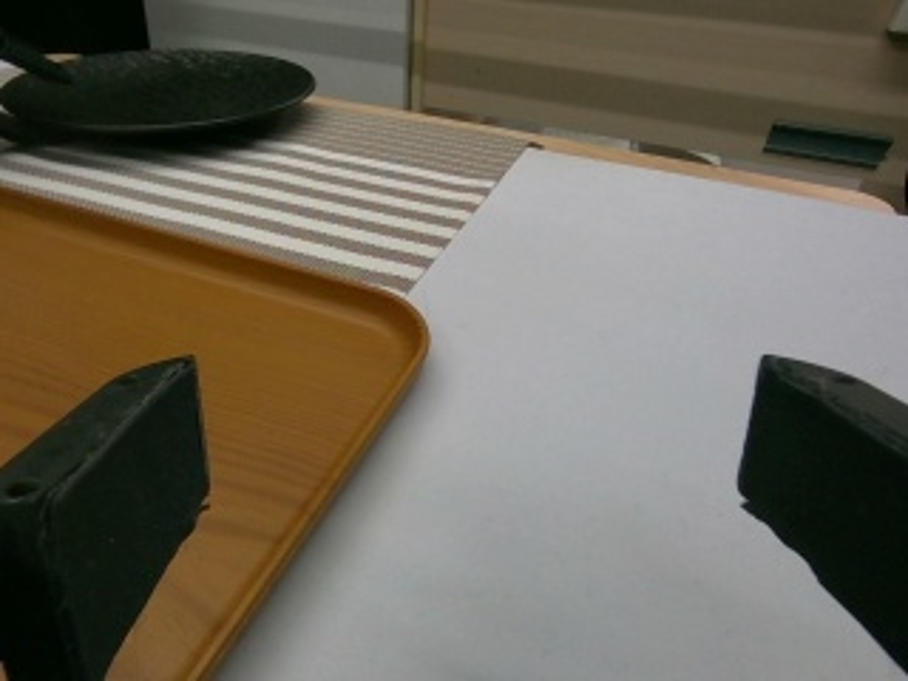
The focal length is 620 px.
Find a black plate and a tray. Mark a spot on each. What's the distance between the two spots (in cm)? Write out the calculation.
Black plate: at (157, 92), depth ≈ 46.0 cm
Tray: at (1, 296), depth ≈ 24.3 cm
Offset across the image ≈ 17.1 cm
Depth offset = 46.0 - 24.3 = 21.7 cm
Total distance = √(offset across the image² + depth offset²) = √(17.1² + 21.7²) = 27.6 cm
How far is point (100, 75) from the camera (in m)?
0.463
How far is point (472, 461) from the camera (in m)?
0.190
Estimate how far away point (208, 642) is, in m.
0.138
